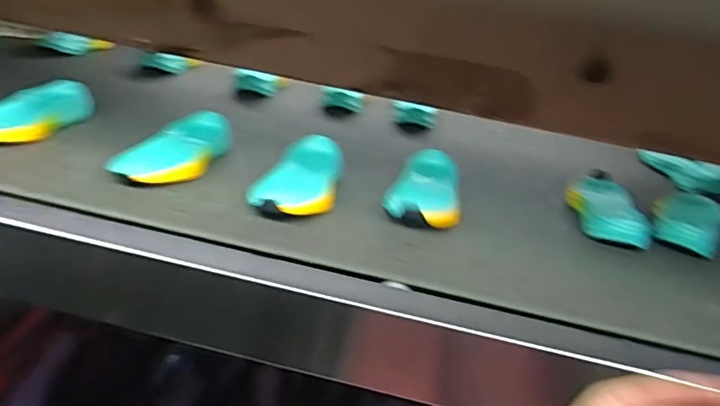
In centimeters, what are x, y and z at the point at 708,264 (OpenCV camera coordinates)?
(42.4, 7.5, 65.2)

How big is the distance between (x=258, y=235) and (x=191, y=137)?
0.750 feet

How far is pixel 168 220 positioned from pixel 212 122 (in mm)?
240

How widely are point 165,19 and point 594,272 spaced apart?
1.965ft

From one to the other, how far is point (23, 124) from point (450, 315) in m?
0.602

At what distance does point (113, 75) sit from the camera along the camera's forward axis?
3.301 ft

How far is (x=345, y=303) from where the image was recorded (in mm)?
489

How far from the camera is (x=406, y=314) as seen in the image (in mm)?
491

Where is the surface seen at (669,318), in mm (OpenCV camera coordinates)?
(368, 137, 640)

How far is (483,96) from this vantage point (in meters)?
0.289

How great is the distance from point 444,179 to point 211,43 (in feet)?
1.557

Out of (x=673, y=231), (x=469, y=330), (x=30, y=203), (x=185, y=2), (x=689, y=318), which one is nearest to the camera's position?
(x=185, y=2)

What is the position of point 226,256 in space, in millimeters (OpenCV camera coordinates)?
(-131, 52, 531)

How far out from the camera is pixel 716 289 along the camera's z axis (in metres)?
0.618

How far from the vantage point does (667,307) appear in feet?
2.094

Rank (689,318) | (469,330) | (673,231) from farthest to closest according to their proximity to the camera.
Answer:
1. (673,231)
2. (689,318)
3. (469,330)

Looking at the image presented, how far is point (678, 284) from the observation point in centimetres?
63.1

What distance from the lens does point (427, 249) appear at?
60.0 cm

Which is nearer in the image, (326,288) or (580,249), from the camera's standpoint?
(326,288)

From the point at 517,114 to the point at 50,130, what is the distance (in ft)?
2.223

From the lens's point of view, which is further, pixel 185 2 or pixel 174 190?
pixel 174 190

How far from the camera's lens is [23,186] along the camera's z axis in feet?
1.958

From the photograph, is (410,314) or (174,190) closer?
(410,314)
